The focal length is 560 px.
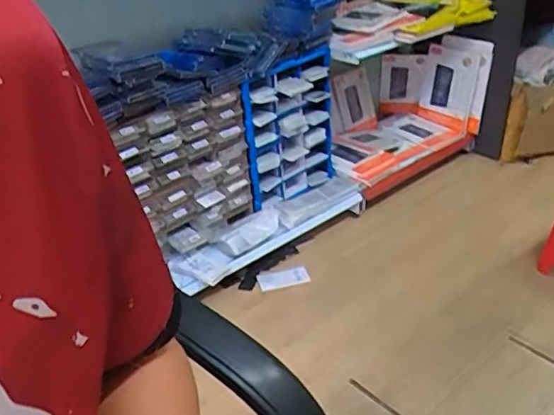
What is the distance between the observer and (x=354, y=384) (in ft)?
4.415

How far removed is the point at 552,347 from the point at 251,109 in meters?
1.032

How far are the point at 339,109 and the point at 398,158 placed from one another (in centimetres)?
37.1

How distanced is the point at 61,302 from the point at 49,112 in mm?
83

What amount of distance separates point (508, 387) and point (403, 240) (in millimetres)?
658

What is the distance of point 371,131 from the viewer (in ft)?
7.318

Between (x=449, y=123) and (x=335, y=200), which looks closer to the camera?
(x=335, y=200)

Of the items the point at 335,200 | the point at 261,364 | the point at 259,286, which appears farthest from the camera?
the point at 335,200

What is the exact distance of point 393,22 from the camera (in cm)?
184.7

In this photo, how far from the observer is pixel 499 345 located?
143.1cm

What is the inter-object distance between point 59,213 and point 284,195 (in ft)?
5.429

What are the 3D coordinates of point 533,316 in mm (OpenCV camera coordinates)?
(681, 289, 1491)

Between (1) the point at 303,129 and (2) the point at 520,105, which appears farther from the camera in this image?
(2) the point at 520,105

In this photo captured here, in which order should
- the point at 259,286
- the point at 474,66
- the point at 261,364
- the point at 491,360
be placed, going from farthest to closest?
1. the point at 474,66
2. the point at 259,286
3. the point at 491,360
4. the point at 261,364

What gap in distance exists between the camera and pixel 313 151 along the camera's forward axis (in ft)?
6.169

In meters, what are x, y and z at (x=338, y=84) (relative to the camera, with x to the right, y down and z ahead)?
(0.255, -0.508, 2.321)

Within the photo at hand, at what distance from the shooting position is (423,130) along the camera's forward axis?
2.304m

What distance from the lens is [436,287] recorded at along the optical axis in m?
1.679

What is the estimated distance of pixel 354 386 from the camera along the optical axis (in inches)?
52.98

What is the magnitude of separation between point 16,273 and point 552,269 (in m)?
1.671

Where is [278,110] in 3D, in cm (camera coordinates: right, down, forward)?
(0.4, -30.5, 175.8)

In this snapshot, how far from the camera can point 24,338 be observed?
0.738ft

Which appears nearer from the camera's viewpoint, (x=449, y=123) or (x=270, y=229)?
(x=270, y=229)
